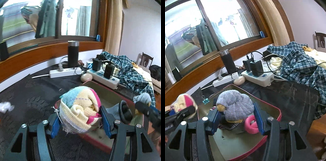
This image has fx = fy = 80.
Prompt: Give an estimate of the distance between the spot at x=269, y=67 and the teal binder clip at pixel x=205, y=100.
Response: 46.1cm.

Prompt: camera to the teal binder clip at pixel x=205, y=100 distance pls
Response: 26.6cm.

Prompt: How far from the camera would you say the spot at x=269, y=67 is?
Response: 53.1cm.

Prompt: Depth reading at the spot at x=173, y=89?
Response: 41.5cm.

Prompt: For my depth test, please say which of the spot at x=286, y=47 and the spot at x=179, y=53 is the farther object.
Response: The spot at x=179, y=53.

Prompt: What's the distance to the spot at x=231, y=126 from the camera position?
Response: 12.4cm.

